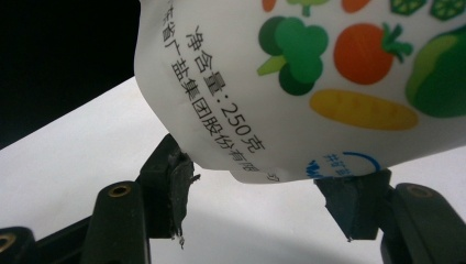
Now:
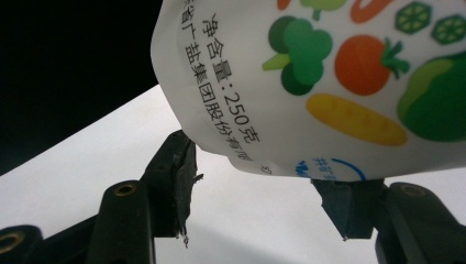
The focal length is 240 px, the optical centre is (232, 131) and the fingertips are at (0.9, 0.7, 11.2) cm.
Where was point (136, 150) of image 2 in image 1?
[123, 133]
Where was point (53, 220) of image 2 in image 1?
[33, 203]
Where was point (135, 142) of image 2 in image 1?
[121, 126]
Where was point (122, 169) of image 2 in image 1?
[107, 152]
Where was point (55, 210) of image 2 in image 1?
[35, 193]
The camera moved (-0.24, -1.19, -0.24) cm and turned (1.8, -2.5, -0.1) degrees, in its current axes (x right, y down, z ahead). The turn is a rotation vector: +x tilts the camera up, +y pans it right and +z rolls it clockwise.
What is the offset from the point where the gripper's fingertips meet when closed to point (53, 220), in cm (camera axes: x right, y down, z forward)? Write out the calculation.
In image 1: (33, 203)
Lens distortion: small
Corrected for the turn = (33, 203) rotated by (-1.8, 2.5, 0.1) degrees = (48, 208)
Parallax in y = 208 - 220 = -12 px
Pixels from centre = 208 - 131 = 77 px
Depth = (focal length * move down - pixels from centre * move ahead) / parallax = (240 * (-1.19) - 77 * (-0.24)) / (-12) = (-285.6 - (-18.48)) / (-12) = -267.12 / (-12) = 22.3 cm
Right of the camera ≈ -16.9 cm
Down from the camera ≈ 8.4 cm
From the fingertips = (right, down, depth) - fingertips = (-16.9, 8.4, 22.3) - (0.9, 0.7, 11.2) = (-17.8, 7.7, 11.1) cm
Between the fingers? no
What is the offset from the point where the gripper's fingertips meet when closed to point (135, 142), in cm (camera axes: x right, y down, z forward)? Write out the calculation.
In image 1: (121, 126)
Lens distortion: small
Corrected for the turn = (121, 126) rotated by (-1.8, 2.5, 0.1) degrees = (133, 133)
Parallax in y = 133 - 142 = -9 px, too small to triangulate
Depth ≈ 31.4 cm
Right of the camera = (x - centre x) * depth / focal length = (135 - 232) * 31.4 / 240 = -12.7 cm
Down from the camera = (y - centre y) * depth / focal length = (142 - 131) * 31.4 / 240 = 1.4 cm
From the fingertips = (right, down, depth) - fingertips = (-12.7, 1.4, 31.4) - (0.9, 0.7, 11.2) = (-13.6, 0.7, 20.2) cm
Between the fingers? no
